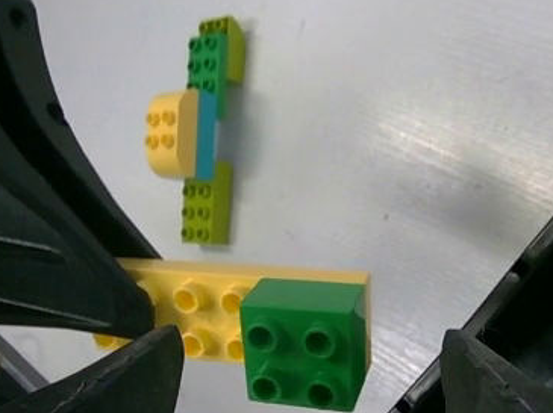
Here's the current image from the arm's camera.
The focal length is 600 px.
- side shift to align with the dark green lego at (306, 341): Left: 0.001 m.
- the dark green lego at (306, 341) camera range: 0.158 m.
